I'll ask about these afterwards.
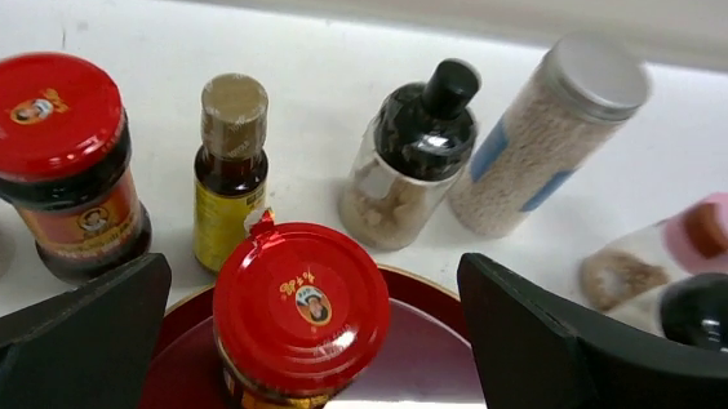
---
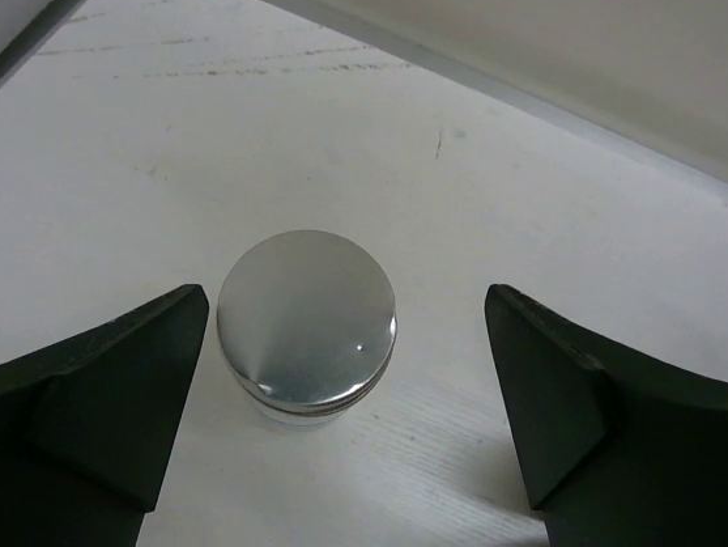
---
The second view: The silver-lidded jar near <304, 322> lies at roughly 158mm from the camera.
